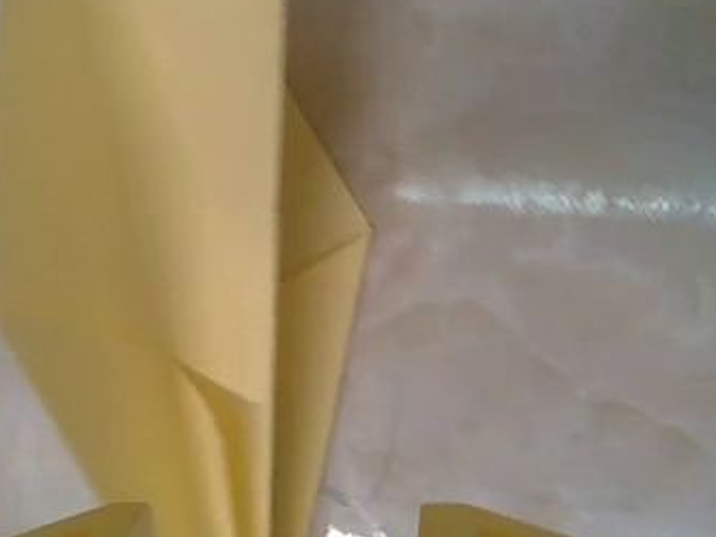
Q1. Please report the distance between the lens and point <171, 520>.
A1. 18.9 cm

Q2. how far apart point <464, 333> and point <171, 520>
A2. 7.9 cm

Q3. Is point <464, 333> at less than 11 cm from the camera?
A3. No

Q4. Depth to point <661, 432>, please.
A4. 15.3 cm

